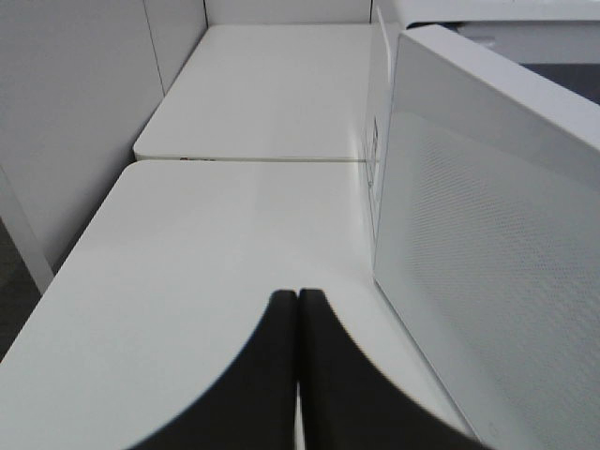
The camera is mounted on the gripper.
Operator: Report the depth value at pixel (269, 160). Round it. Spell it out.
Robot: sixty-three centimetres
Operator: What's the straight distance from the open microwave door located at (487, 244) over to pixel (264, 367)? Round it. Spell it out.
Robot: twenty-one centimetres
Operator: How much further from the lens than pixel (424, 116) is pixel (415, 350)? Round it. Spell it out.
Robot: nine centimetres
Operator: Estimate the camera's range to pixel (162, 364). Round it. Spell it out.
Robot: thirty-nine centimetres
